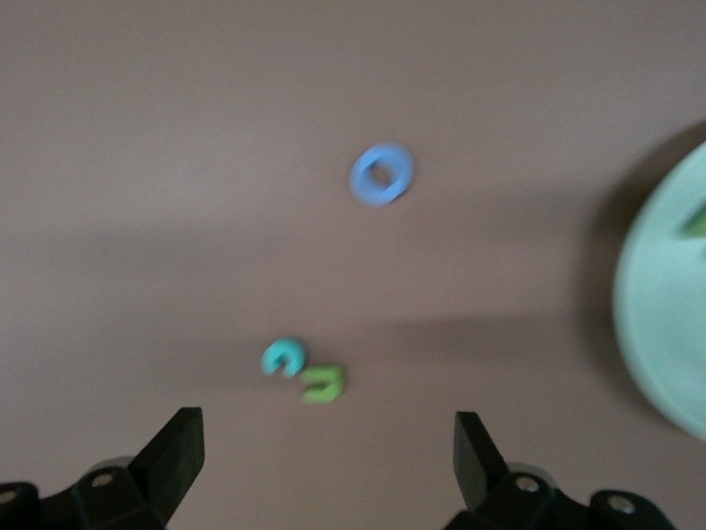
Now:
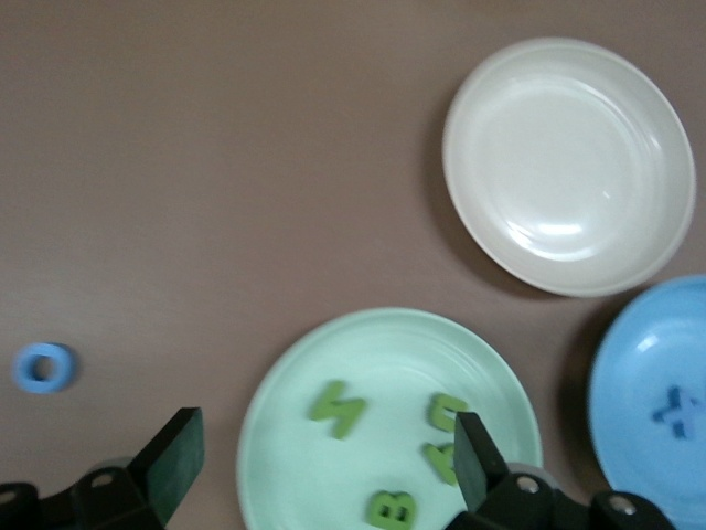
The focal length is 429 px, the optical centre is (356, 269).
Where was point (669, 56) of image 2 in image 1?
out of view
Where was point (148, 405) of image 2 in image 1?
[480, 232]
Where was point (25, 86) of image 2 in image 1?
out of view
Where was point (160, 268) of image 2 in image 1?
[491, 74]
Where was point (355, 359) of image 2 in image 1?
out of view
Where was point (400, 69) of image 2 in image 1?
out of view
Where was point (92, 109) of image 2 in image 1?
out of view
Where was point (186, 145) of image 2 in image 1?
out of view
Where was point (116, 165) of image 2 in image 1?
out of view
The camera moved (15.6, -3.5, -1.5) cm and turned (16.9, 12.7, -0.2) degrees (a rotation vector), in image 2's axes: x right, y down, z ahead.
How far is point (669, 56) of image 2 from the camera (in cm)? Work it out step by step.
In image 1: out of view, so can't triangulate
Depth by eye ≈ 36.4 cm
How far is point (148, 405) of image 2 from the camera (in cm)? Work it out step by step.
In image 1: (480, 232)
Lens distortion: small
Without the rotation = (480, 232) rotated by (-16.9, -12.7, 0.2) degrees = (382, 360)
Parallax in x = 382 - 148 = 234 px
Pixels from centre = 382 - 356 = 26 px
Depth = (focal length · move right - pixels from centre · move ahead) / parallax = (429 · 15.6 - 26 · (-1.5)) / 234 = (6692.4 - (-39)) / 234 = 6731.4 / 234 = 28.8 cm
